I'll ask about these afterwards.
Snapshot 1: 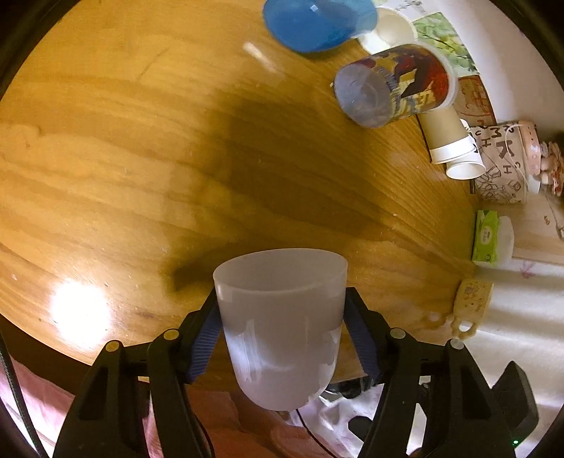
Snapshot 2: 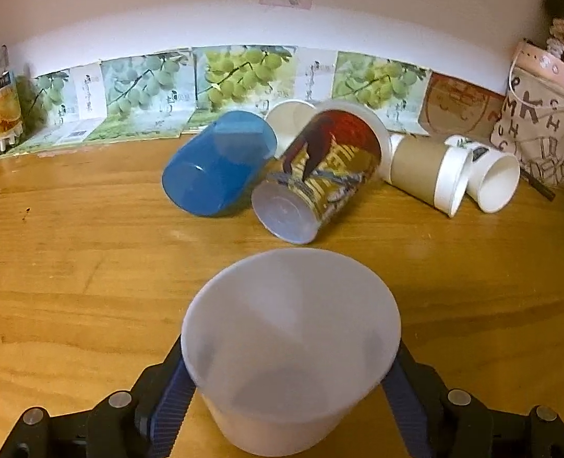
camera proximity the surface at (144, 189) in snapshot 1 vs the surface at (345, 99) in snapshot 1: the surface at (144, 189) in snapshot 1
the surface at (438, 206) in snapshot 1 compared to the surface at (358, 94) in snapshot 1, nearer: the surface at (358, 94) in snapshot 1
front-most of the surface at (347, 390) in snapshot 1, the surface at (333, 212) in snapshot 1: the surface at (333, 212) in snapshot 1
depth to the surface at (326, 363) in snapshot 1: 9.3 cm
